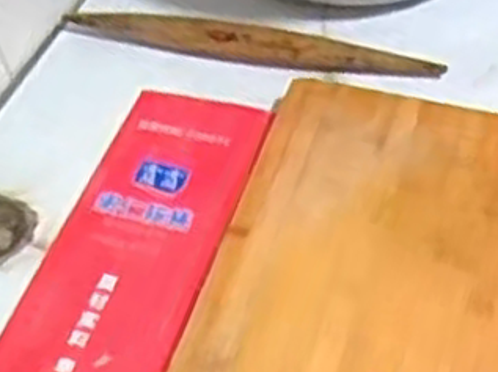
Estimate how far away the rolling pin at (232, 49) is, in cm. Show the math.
Edges: (64, 18), (444, 72)
True size ≈ 33.5 cm
Size in the image = √((444 − 64)² + (72 − 18)²) = 384 px
Focal length ≈ 1030 px
Depth = focal length × true size ÷ size in the image = 1030 × 33.5 ÷ 384 = 89.9 cm
